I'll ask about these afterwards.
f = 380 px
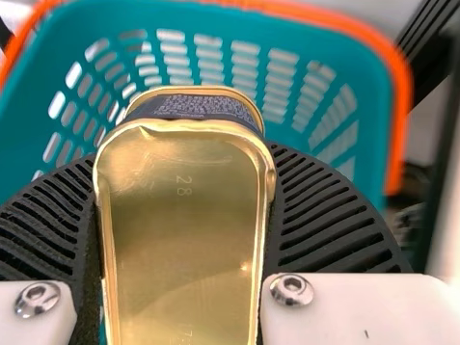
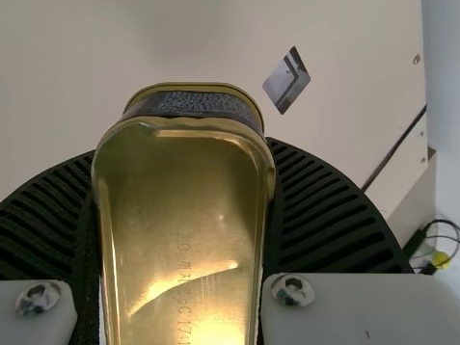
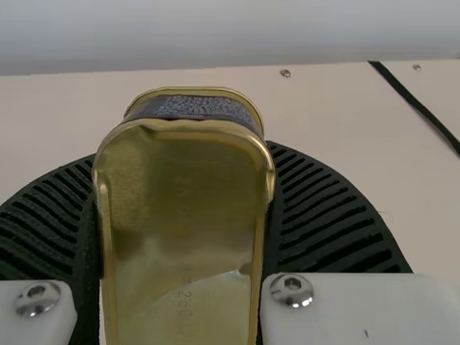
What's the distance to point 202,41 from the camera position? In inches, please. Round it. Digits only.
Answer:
19
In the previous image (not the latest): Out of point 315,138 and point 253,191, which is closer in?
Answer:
point 253,191
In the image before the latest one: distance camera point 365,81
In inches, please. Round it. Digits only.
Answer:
20
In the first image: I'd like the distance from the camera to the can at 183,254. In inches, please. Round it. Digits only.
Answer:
4
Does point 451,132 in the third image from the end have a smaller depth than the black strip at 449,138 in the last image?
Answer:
Yep
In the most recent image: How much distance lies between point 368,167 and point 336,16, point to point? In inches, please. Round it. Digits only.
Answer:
10
